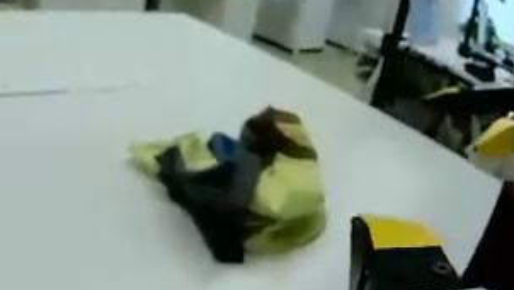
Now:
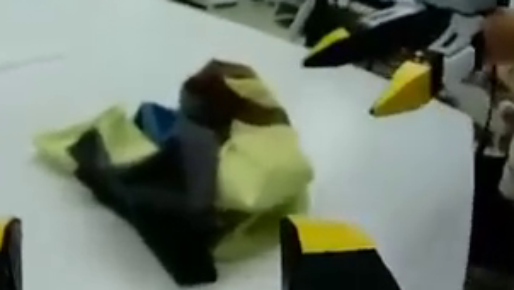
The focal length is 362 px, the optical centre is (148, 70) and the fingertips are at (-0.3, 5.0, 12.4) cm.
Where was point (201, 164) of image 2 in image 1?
[246, 180]
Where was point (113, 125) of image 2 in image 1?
[190, 145]
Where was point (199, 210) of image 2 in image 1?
[238, 211]
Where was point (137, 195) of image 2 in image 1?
[199, 195]
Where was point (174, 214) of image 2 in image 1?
[223, 212]
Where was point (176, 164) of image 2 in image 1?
[228, 177]
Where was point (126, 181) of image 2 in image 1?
[194, 184]
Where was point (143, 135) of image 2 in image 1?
[212, 155]
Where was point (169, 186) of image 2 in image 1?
[221, 191]
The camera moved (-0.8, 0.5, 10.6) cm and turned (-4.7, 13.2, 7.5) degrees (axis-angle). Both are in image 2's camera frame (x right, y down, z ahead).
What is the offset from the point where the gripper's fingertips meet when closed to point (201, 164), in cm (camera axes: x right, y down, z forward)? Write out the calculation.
Same point in image 1: (246, 180)
Lens distortion: too large to triangulate
Depth ≈ 22.3 cm
Right of the camera ≈ 3.4 cm
Down from the camera ≈ 6.0 cm
Offset = (right, down, depth) - fingertips = (3.4, 6.0, 22.3) - (-0.3, 5.0, 12.4) = (3.7, 1.0, 9.9) cm
Would the fingertips close on that exact spot? no
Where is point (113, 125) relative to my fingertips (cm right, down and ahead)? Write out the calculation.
Same point in image 1: (190, 145)
Lens distortion: too large to triangulate
Depth ≈ 28.3 cm
Right of the camera = (x - centre x) · depth / focal length = (113 - 148) · 28.3 / 362 = -2.7 cm
Down from the camera = (y - centre y) · depth / focal length = (125 - 70) · 28.3 / 362 = 4.3 cm
Offset = (right, down, depth) - fingertips = (-2.7, 4.3, 28.3) - (-0.3, 5.0, 12.4) = (-2.4, -0.7, 15.9) cm
Would the fingertips close on that exact spot? no
